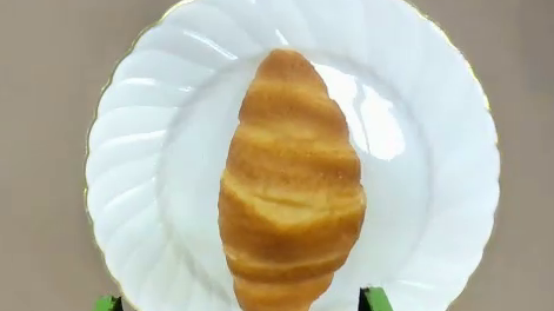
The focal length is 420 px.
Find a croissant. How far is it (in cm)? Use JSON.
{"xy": [292, 190], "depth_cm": 17.7}
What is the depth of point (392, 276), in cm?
21.8
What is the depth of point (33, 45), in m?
0.22
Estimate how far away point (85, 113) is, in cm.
22.6
